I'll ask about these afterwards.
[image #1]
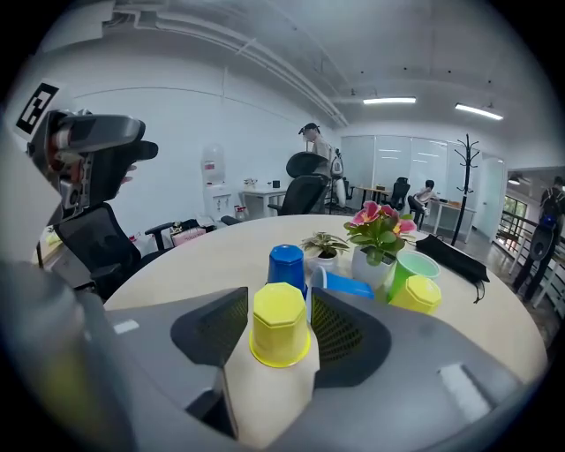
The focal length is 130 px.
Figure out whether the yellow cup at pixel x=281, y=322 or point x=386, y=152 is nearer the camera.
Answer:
The yellow cup at pixel x=281, y=322
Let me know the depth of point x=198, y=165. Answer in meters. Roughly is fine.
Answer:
Approximately 1.4 m
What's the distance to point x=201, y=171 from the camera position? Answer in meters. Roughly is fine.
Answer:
Approximately 1.5 m
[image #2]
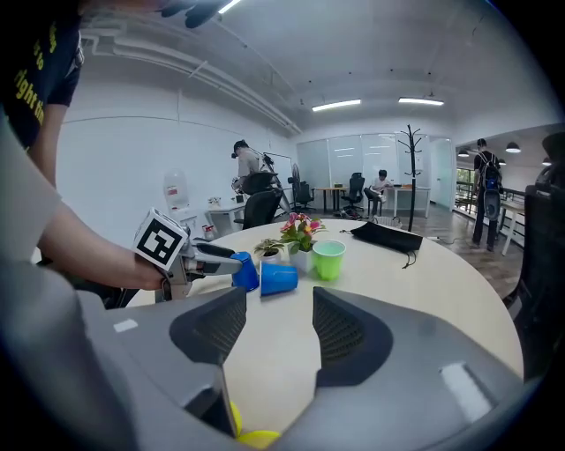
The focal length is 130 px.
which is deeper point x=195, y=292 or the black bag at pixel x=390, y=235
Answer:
The black bag at pixel x=390, y=235
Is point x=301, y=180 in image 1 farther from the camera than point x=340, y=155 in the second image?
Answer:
No
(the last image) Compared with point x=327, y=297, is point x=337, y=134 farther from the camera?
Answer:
Yes
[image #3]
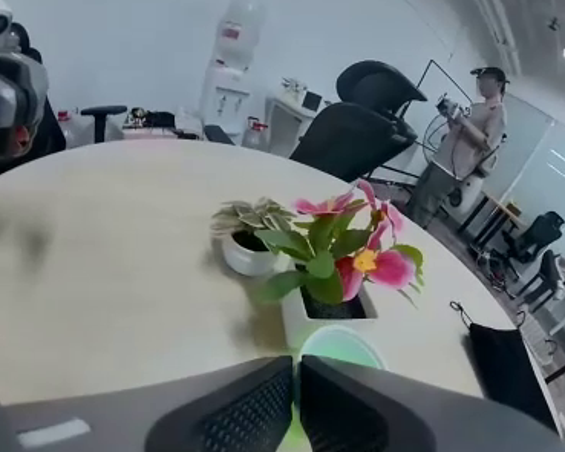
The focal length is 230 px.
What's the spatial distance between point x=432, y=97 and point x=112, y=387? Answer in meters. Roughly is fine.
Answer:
Approximately 3.2 m
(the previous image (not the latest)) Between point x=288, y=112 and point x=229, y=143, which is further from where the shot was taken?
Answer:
Point x=288, y=112
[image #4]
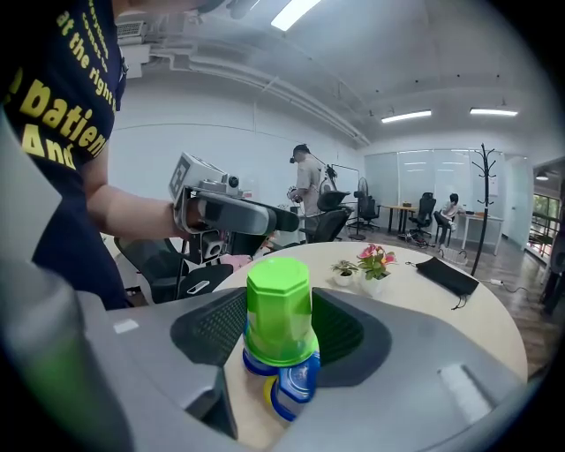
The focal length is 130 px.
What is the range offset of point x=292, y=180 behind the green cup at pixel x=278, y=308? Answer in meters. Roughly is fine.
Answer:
Approximately 2.4 m
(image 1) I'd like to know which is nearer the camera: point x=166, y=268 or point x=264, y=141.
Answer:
Point x=166, y=268
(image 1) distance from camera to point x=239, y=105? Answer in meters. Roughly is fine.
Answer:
Approximately 1.6 m
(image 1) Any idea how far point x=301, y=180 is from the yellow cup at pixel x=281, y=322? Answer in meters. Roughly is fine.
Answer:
Approximately 0.6 m
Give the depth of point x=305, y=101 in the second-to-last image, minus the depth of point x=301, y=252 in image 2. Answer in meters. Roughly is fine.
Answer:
1.3 m
